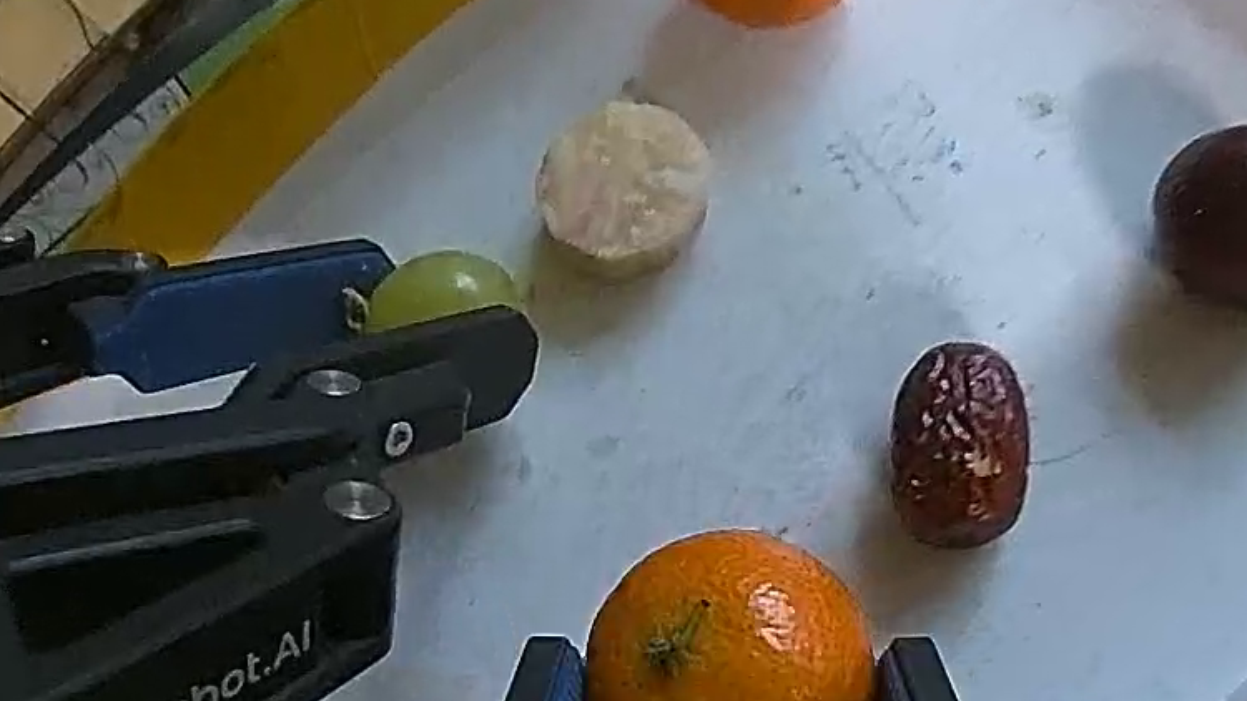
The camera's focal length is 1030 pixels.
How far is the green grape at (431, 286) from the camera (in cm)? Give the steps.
Physical size ≈ 2.4 cm
Edge pixels: (369, 298), (508, 273)
Size in the image = √((508 − 369)² + (298 − 273)²) = 141 px
Depth = focal length × physical size / size in the image = 1030 × 2.4 / 141 = 17.5 cm
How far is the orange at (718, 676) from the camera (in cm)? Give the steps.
Physical size ≈ 3.3 cm
Edge pixels: (587, 676), (873, 676)
Size in the image = 873 − 587 = 286 px
Depth = focal length × physical size / size in the image = 1030 × 3.3 / 286 = 11.9 cm
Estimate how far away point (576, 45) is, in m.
0.196
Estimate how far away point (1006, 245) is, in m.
0.164
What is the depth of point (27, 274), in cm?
12.9
